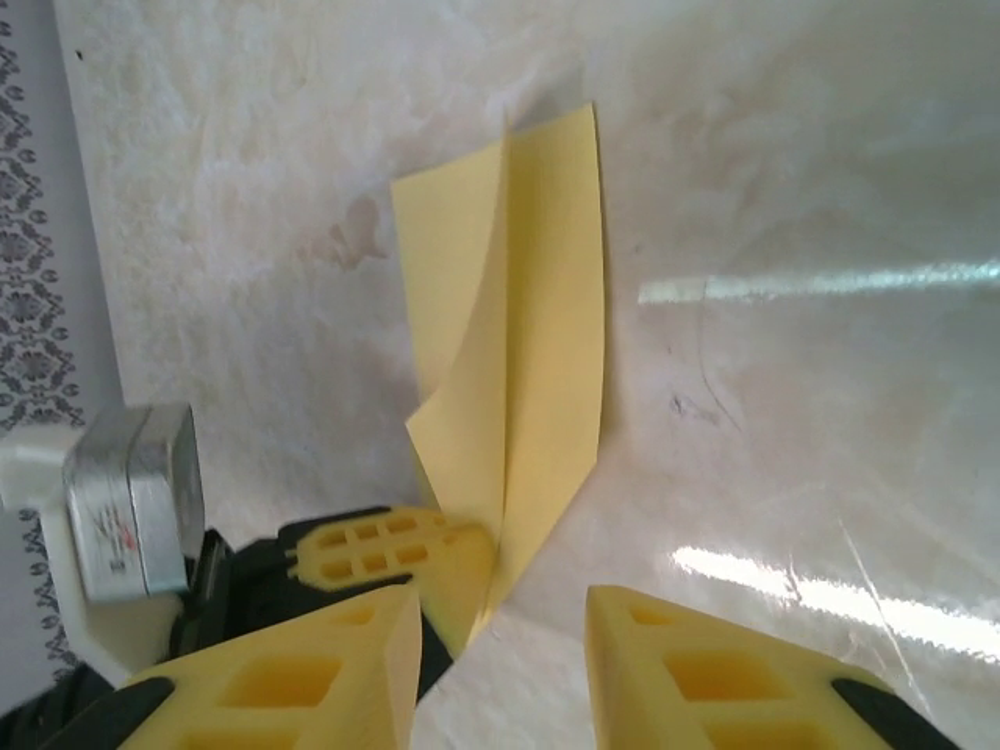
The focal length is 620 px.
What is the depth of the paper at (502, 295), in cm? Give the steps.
Actual span: about 14.1 cm
Edges: (493, 146), (521, 573)
Apparent span = sqrt((521 - 493)^2 + (573 - 146)^2) = 428 px
Distance from the camera = focal length * actual span / apparent span = 620 * 14.1 / 428 = 20.4 cm
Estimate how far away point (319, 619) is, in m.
0.078
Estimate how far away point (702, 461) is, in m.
0.154
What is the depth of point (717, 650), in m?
0.070
